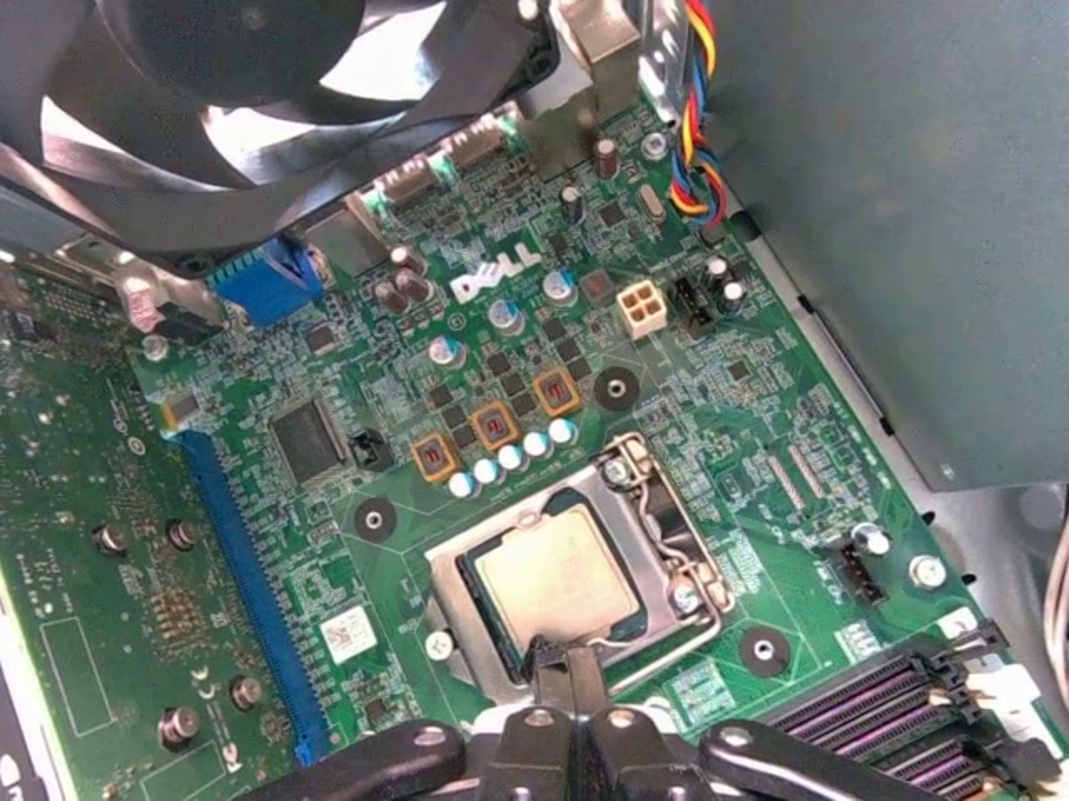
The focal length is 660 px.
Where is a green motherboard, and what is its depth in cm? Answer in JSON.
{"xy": [503, 357], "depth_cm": 18.4}
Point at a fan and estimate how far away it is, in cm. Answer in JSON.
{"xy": [286, 85], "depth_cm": 11.1}
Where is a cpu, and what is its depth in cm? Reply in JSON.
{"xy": [555, 578], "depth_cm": 16.7}
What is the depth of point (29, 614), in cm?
11.6
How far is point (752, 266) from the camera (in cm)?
18.1
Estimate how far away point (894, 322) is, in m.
0.148
